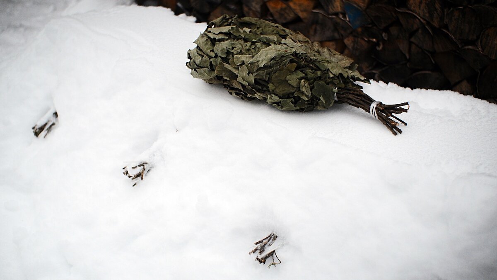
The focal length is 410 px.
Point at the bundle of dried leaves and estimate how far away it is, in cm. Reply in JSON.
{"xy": [281, 69], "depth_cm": 93.3}
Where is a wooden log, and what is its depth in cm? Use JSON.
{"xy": [427, 81], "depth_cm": 109.2}
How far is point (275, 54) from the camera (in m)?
0.932
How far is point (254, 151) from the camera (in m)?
0.888
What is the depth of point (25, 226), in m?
0.929
